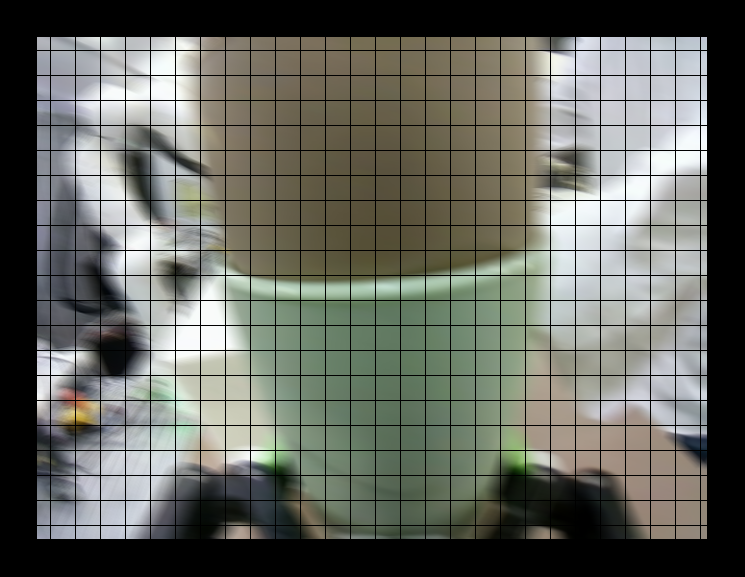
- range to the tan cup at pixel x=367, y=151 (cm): 5.0
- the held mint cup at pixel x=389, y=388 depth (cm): 6.2
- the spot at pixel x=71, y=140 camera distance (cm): 335.2
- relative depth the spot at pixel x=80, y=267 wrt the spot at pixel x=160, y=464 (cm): 302.2
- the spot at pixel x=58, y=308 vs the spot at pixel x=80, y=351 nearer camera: spot at pixel x=80, y=351
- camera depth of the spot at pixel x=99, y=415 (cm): 72.8
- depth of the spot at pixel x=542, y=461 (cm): 9.5
